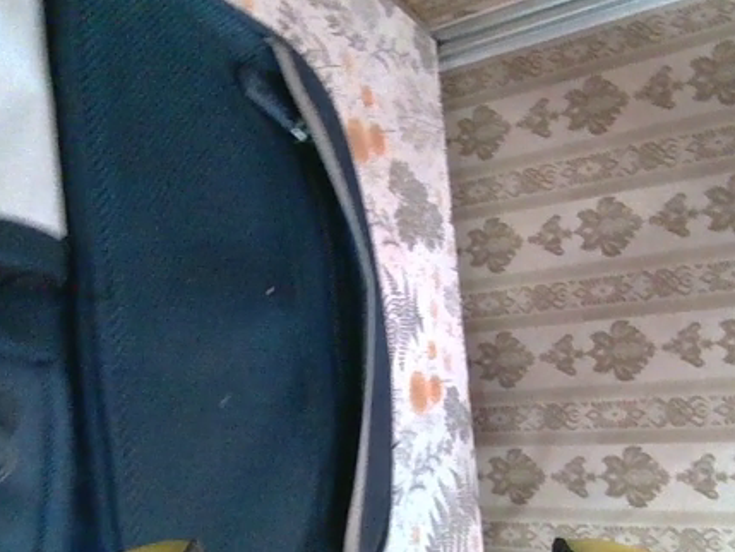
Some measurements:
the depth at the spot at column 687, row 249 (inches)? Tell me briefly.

It's 28.4 in away.

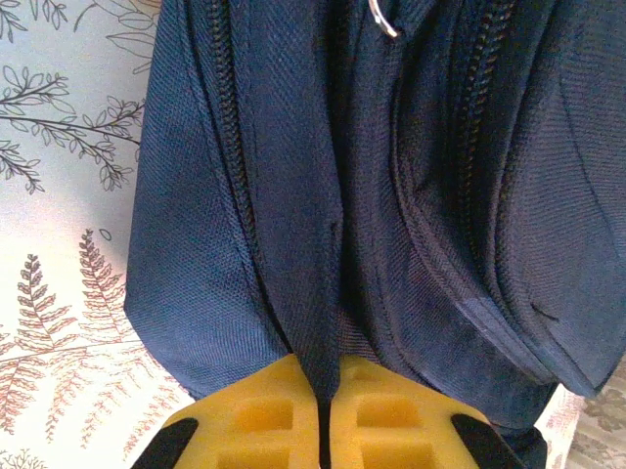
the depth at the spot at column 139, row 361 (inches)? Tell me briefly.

It's 5.9 in away.

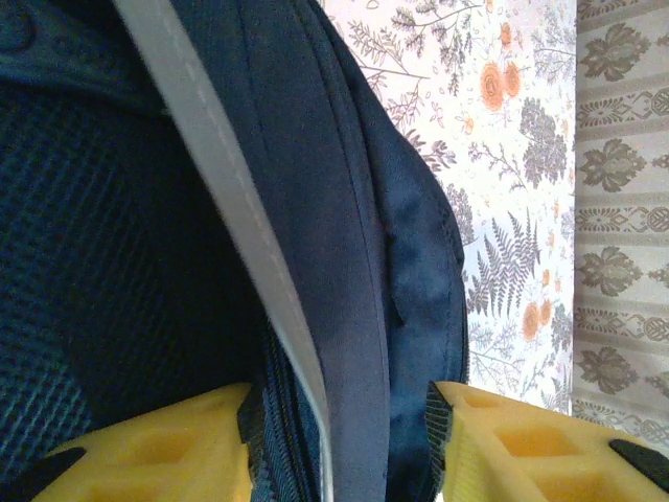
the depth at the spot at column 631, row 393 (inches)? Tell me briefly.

It's 21.5 in away.

